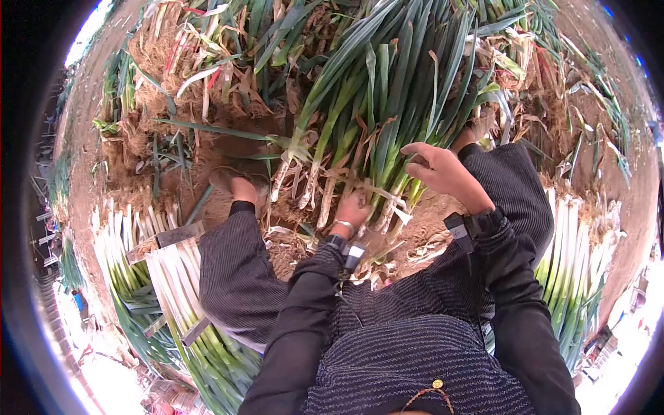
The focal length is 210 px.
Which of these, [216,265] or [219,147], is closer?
[216,265]

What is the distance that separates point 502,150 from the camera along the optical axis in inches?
15.61

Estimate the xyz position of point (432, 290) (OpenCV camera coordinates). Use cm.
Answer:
(16.6, 15.8, 39.7)

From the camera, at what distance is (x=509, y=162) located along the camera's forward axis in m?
0.37

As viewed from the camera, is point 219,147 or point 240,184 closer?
point 240,184

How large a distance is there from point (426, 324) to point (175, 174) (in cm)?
106.2

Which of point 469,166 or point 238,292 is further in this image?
point 469,166

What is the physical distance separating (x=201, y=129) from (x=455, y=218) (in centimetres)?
88.1

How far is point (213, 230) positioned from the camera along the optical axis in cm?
49.5

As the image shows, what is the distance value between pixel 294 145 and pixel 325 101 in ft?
0.53

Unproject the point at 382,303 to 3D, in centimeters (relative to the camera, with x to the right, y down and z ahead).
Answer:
(6.5, 19.1, 42.1)

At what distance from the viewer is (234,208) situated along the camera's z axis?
574 millimetres

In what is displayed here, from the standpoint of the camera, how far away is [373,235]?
0.66 meters

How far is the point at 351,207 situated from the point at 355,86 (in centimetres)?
34.3

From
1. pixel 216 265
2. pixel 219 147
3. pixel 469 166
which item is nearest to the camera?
pixel 216 265

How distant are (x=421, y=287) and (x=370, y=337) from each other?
0.20 metres

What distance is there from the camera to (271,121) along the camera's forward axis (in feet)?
2.21

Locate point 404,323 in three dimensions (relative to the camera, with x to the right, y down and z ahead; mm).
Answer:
(77, 159, 275)

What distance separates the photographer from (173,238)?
0.43 metres

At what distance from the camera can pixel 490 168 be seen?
16.11 inches

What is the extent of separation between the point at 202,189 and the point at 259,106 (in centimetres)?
38.8

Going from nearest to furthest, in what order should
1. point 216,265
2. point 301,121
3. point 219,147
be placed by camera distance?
1. point 216,265
2. point 301,121
3. point 219,147

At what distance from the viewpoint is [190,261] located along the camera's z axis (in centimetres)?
49.7
